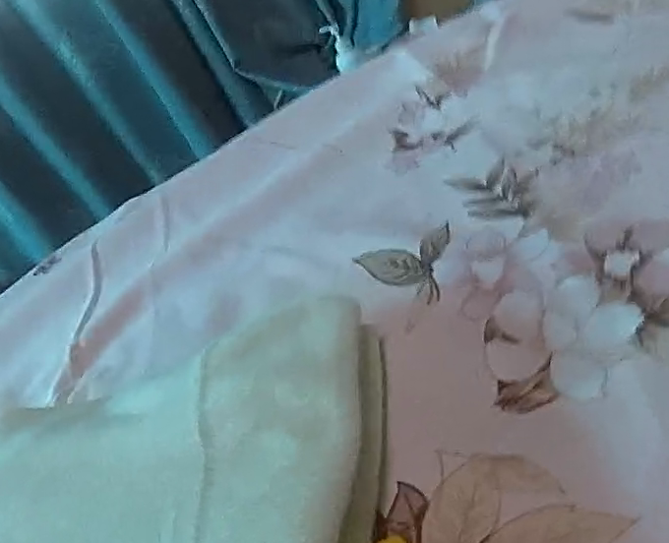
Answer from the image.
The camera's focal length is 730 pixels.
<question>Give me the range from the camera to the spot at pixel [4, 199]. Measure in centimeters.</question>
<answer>It's about 158.3 cm away.</answer>
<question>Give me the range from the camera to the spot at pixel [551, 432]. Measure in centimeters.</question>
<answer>It's about 22.8 cm away.</answer>
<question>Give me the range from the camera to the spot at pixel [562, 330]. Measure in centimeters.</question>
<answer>It's about 26.0 cm away.</answer>
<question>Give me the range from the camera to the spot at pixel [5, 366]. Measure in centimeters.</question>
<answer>It's about 45.5 cm away.</answer>
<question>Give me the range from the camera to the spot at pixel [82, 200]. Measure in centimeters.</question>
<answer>It's about 163.9 cm away.</answer>
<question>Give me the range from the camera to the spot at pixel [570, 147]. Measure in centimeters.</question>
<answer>It's about 34.2 cm away.</answer>
